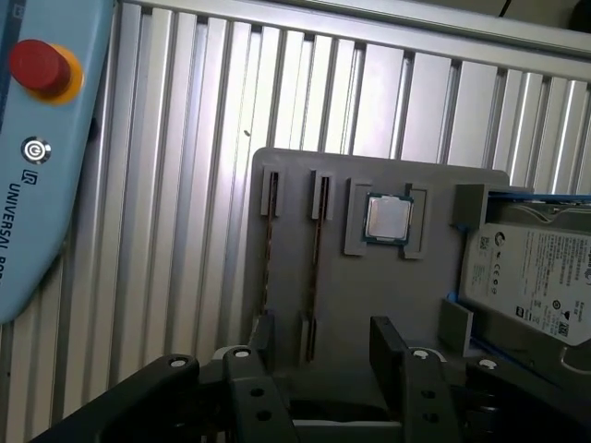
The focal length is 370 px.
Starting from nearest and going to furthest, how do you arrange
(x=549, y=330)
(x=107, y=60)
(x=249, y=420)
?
(x=249, y=420), (x=549, y=330), (x=107, y=60)

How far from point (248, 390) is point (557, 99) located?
0.341 metres

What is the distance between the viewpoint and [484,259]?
26.2 cm

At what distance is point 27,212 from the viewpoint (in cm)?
23.5

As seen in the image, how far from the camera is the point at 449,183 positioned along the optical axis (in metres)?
0.287

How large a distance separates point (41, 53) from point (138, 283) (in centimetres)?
16.3

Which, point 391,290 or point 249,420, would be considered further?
point 391,290

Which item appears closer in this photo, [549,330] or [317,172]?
[549,330]

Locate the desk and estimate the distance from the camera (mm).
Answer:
[174,202], 275 mm

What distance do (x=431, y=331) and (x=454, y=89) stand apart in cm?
19.6

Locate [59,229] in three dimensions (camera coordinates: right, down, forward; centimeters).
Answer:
(-15.8, 0.2, 24.1)

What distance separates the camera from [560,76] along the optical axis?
296 millimetres

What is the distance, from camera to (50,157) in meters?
0.234

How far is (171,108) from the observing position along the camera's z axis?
0.269 metres

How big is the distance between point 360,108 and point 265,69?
0.078 m

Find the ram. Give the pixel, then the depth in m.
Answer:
(315, 250), 0.277 m

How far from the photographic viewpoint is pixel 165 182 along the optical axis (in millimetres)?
273

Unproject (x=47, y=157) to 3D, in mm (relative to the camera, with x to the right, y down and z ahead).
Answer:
(-161, -44, 234)

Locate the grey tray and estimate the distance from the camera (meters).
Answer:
[398, 285], 0.291 meters

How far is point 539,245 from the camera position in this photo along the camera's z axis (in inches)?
8.42
